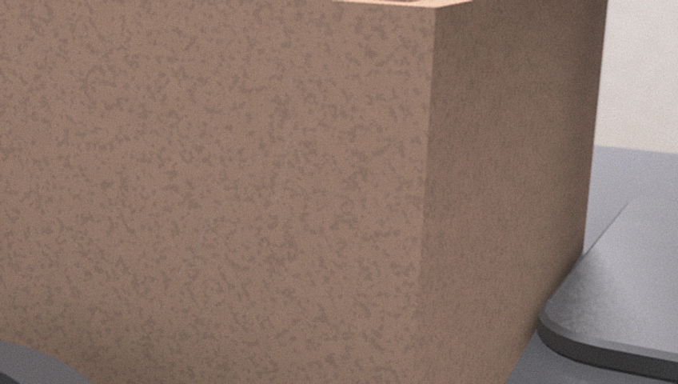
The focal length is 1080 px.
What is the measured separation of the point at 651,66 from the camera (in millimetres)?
3535

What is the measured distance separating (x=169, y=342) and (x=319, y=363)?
0.123ft

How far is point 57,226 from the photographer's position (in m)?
0.25

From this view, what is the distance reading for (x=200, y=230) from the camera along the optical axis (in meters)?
0.24

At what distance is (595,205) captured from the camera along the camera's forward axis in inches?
21.86

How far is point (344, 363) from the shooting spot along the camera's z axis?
0.766ft

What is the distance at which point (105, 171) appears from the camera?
245mm

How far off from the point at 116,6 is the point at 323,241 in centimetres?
6.9

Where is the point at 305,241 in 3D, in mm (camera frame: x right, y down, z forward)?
(-7, 11, 231)

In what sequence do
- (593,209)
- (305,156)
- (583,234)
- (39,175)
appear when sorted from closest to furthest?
(305,156)
(39,175)
(583,234)
(593,209)

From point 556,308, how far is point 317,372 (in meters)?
0.16

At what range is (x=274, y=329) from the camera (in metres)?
0.24

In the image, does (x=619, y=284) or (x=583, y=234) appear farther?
(x=583, y=234)

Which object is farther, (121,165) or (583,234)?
(583,234)

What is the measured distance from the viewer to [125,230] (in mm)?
247

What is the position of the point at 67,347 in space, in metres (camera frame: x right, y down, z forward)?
(-0.066, 0.038, 0.260)

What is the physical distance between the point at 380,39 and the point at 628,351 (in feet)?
0.56

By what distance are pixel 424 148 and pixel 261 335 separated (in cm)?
5.8

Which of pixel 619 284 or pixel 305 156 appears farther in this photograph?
pixel 619 284

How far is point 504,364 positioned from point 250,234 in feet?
0.41

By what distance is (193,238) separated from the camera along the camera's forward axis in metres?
0.24

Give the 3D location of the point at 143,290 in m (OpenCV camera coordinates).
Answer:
(-0.045, 0.023, 0.248)

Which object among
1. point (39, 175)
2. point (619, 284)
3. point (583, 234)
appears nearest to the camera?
point (39, 175)
